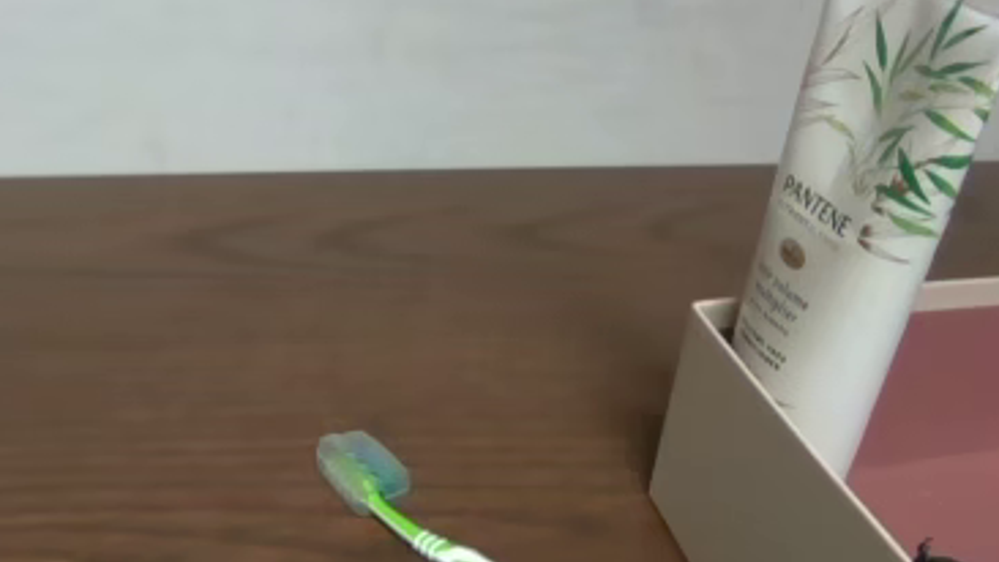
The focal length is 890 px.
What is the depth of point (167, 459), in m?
0.361
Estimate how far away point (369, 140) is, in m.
0.614
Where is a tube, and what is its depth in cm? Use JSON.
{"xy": [921, 31], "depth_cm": 22.8}
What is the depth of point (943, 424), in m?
0.380
